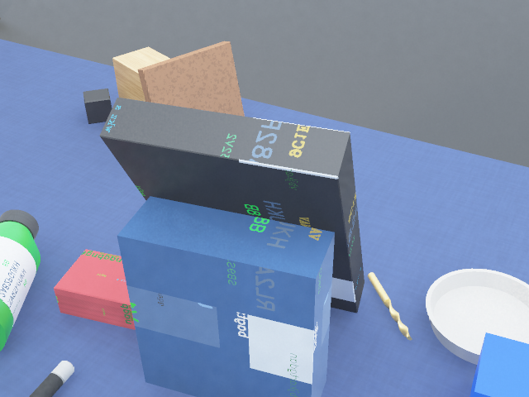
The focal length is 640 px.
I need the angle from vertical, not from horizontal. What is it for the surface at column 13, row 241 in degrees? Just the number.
53
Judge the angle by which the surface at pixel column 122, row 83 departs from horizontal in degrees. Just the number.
90
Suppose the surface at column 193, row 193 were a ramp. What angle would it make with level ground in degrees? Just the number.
62
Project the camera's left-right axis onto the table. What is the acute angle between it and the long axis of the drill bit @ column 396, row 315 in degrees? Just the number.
75
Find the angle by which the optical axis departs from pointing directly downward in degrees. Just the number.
54
